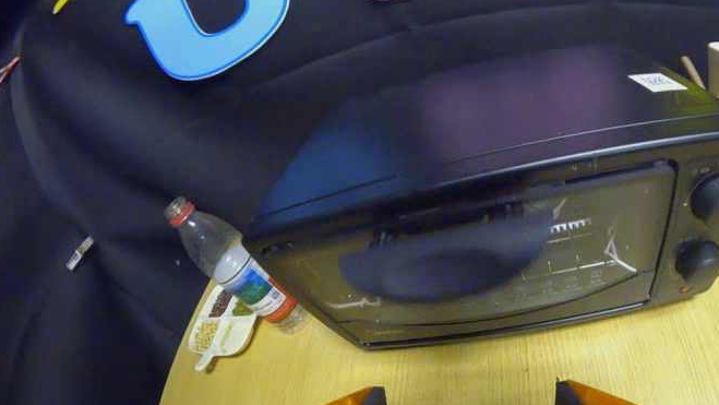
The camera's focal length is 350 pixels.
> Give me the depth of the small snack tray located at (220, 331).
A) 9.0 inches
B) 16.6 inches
B
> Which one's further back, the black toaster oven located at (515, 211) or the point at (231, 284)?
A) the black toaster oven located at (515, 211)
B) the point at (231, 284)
B
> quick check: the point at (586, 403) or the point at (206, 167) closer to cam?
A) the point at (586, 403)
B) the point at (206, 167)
A
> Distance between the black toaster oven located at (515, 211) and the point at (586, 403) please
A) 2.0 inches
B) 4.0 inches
B
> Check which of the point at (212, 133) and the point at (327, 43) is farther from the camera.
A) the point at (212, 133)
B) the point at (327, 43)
A
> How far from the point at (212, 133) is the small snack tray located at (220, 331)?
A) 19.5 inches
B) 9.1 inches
A
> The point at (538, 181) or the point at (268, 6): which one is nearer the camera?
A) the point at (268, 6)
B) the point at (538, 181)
B
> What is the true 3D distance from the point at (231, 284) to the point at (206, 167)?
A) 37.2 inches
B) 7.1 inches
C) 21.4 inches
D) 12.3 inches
C
